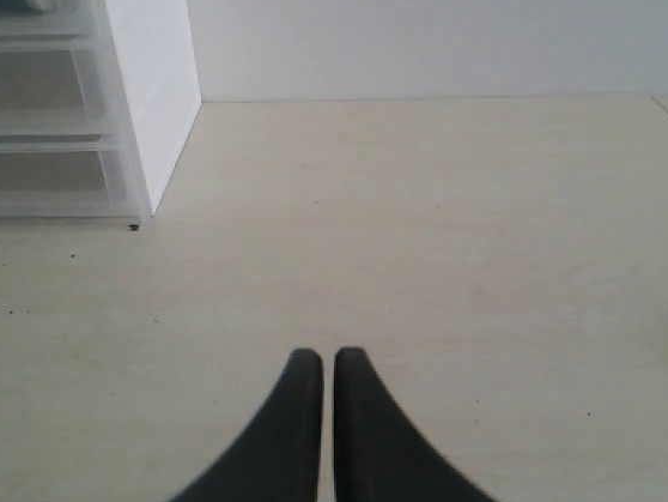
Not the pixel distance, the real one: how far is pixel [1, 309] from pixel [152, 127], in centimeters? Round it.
18 cm.
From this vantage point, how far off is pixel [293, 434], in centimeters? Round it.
8 cm.
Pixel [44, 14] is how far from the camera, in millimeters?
389 mm.
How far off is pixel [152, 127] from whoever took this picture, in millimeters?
488 mm.
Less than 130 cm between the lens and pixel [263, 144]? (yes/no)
Yes.
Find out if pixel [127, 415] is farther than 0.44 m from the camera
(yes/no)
No.
